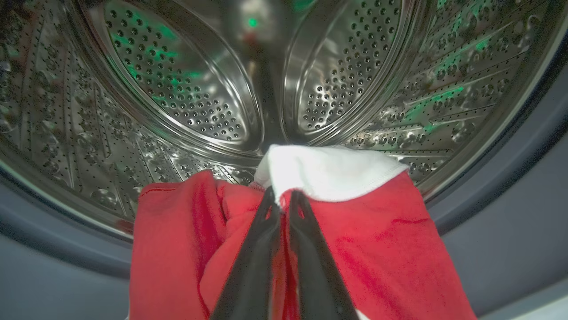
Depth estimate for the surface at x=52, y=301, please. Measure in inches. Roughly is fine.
About 5 in

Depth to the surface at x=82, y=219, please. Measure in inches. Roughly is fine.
About 6 in

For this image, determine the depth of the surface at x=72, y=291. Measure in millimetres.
About 127 mm

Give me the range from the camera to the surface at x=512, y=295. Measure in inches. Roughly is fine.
About 4 in

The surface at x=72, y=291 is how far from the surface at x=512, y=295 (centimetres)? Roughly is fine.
About 25 cm

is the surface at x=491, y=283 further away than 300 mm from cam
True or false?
False

